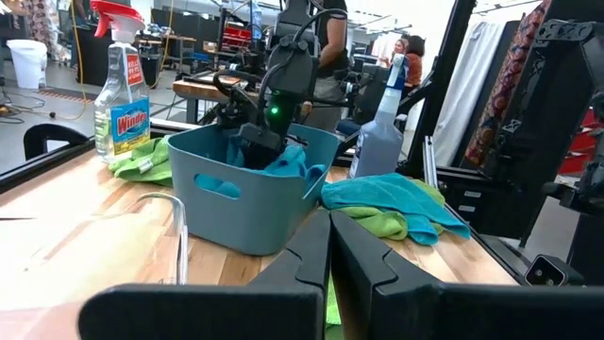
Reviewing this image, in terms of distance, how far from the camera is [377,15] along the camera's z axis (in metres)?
4.810

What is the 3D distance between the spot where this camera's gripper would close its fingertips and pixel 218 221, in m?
0.290

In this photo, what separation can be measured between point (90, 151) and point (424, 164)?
751 millimetres

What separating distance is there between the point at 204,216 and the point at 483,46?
3837 mm

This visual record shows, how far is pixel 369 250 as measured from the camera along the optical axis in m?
0.073

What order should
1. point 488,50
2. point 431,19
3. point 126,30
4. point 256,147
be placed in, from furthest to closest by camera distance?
point 431,19 > point 488,50 > point 126,30 > point 256,147

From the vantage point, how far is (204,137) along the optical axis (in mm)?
469

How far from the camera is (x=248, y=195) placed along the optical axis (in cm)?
35.2

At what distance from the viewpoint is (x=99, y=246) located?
365 millimetres

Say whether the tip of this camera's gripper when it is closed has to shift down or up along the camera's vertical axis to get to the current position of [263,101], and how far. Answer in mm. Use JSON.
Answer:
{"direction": "up", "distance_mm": 120}

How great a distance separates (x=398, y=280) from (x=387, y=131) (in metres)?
0.593

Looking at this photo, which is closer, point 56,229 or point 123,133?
point 56,229

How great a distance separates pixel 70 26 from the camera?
15.760 feet

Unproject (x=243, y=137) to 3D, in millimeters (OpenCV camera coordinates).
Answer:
(-80, -47, 409)

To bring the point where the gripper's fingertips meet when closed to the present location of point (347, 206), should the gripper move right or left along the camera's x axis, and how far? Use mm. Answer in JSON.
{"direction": "right", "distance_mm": 66}

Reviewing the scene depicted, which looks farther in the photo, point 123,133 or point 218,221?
point 123,133

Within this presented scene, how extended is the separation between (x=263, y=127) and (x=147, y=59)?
5.867 m

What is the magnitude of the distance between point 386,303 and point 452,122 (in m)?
3.915

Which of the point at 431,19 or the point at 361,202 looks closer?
the point at 361,202

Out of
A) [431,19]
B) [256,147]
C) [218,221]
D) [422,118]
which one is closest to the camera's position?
[218,221]

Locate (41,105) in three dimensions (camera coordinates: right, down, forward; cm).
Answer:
(-312.1, -79.9, 358.4)

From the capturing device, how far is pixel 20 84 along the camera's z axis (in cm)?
413.9

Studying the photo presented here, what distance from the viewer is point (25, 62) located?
13.442 feet

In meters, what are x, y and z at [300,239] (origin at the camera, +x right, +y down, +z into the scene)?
(-0.001, 0.017, 0.080)

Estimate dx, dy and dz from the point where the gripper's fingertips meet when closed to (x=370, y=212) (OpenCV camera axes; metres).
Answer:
(0.099, 0.047, 0.394)

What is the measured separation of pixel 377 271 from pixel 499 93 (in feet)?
10.163

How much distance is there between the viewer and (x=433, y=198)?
0.604m
